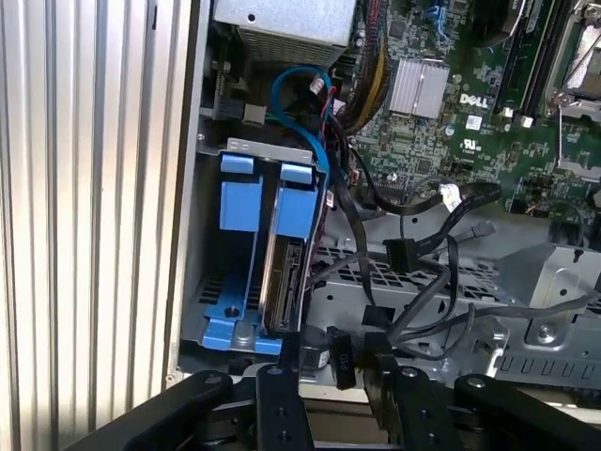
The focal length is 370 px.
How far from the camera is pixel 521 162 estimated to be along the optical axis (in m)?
0.34

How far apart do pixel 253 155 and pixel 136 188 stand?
200mm

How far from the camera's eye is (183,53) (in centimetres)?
31.7

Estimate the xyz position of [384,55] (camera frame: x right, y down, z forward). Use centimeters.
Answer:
(5.3, -11.0, 23.4)

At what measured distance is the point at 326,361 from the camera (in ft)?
0.81

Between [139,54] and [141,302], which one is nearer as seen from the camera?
[139,54]

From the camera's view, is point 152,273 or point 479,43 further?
point 152,273

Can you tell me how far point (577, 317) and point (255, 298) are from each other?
0.856 feet

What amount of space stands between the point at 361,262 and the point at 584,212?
0.25 metres

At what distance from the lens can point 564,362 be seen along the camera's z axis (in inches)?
12.23

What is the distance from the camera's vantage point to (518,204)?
350 millimetres

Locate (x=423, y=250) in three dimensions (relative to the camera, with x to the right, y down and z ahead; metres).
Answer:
(0.054, 0.009, 0.166)

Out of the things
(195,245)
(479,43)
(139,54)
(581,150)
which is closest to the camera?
(195,245)

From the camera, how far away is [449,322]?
0.28 m

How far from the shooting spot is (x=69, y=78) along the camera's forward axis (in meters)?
0.32

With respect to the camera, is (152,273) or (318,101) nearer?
(318,101)

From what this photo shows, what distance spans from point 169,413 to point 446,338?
0.821 feet

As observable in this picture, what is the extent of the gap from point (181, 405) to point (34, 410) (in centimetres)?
43.1

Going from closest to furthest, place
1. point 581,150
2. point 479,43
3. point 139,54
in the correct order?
1. point 479,43
2. point 139,54
3. point 581,150

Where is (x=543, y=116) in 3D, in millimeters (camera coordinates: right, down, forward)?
(217, -102, 329)

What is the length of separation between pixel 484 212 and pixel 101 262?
1.237 ft

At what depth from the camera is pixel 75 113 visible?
0.32 metres

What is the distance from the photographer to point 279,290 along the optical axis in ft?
0.72
